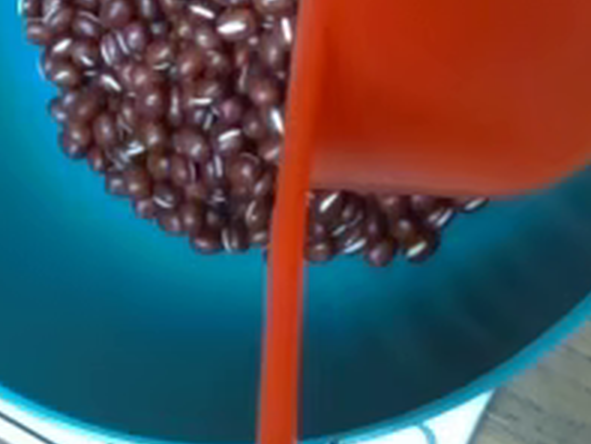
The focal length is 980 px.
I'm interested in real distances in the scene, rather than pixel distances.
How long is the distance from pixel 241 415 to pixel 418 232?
5.6 cm

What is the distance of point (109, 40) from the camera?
0.668 ft

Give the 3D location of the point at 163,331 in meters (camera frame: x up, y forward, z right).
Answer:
(-0.021, 0.186, -0.025)

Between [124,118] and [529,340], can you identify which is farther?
[124,118]

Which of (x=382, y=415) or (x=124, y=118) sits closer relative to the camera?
(x=382, y=415)

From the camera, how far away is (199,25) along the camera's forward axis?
7.44 inches

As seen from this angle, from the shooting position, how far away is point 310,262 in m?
0.20

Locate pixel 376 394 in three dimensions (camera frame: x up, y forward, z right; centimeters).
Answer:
(-2.6, 15.0, 1.2)

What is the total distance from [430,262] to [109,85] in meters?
0.08

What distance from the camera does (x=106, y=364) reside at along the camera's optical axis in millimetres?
172

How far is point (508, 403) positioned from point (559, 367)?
0.050ft

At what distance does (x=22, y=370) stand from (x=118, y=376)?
16 mm

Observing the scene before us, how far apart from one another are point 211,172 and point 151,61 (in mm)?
26

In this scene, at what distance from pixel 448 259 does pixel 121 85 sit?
76mm

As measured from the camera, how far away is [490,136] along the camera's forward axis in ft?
0.34

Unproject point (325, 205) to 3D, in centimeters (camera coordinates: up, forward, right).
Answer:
(0.3, 19.3, 0.6)

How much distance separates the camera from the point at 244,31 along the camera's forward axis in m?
0.18

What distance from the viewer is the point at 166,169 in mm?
201

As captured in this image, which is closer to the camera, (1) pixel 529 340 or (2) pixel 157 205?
(1) pixel 529 340

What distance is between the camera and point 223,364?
176mm

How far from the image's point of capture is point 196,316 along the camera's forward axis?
0.19 metres
